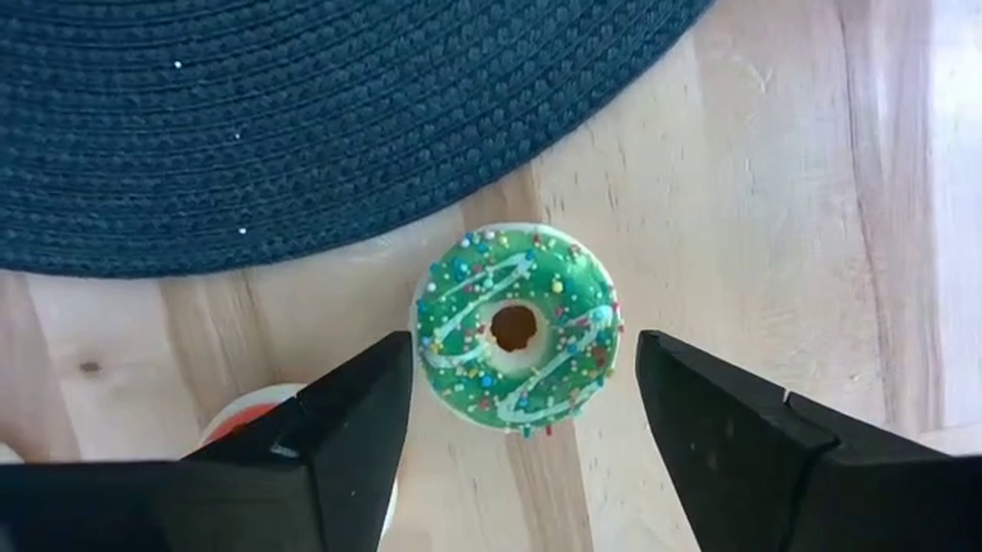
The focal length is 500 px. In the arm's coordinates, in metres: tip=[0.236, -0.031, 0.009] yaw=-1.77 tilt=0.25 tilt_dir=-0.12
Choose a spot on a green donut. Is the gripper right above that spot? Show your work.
Green donut: at (516, 269)
Going straight down, the gripper lands at: (537, 358)
Gap right in the picture ≈ -0.005 m
Gap up in the picture ≈ 0.020 m
Picture right, in the arm's axes = (cos(yaw), sin(yaw)) = (cos(-1.77), sin(-1.77)) = (-0.198, -0.980)
Picture up, in the arm's axes = (-sin(yaw), cos(yaw)) = (0.980, -0.198)
Move = gap right × picture right + gap up × picture up = -0.005 × (-0.198, -0.980) + 0.020 × (0.980, -0.198) = (0.021, 0.001) m
Goal = tip + move = (0.236, -0.031) + (0.021, 0.001) = (0.257, -0.030) m
Distance to move = √(0.021² + 0.001²) = 0.021 m
Lined up (within 0.02 m)? 0.021 ≥ 0.02, so no
